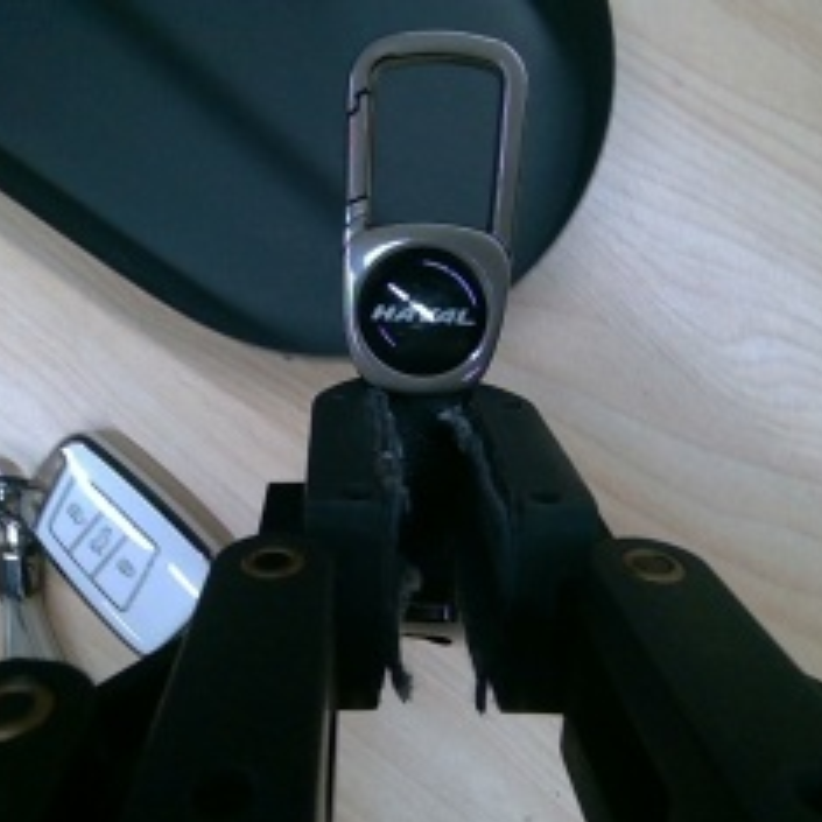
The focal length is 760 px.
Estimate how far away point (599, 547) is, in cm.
7.7
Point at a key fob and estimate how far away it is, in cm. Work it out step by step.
Pixel: (127, 547)
Edge pixels: (74, 583), (165, 491)
Apparent span = √((165 − 74)² + (583 − 491)²) = 129 px
Real span ≈ 3.8 cm
Distance = focal length × real span / apparent span = 760 × 3.8 / 129 = 22.4 cm
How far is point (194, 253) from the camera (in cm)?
23.6
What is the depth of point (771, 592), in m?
0.230
